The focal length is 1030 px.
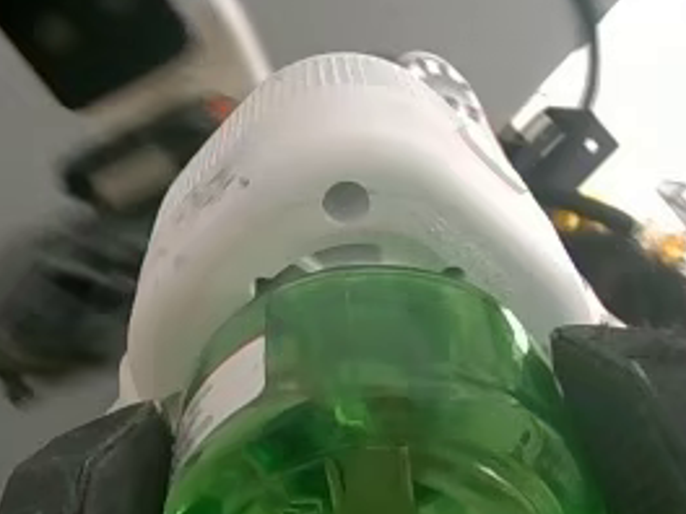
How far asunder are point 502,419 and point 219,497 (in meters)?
0.027

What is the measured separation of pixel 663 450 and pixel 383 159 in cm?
5.3

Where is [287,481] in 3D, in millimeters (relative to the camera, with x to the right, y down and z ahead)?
(-5, 21, 92)

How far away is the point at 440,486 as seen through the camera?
0.093 meters

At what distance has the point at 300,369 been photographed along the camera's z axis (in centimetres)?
9.6

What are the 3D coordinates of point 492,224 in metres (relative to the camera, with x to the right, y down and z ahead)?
(0.017, -0.004, 0.121)

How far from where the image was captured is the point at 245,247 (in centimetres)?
12.1

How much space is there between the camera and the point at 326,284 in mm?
109

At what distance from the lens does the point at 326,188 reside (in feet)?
0.394

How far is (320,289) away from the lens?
10.9cm

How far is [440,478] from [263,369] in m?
0.020

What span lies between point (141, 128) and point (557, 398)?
170mm

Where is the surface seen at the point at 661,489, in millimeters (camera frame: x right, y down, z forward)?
(24, 17, 77)

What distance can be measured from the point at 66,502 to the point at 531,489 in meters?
0.041

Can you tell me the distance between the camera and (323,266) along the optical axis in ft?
0.376

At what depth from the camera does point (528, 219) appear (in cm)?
12.5

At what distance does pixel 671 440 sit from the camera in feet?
0.257
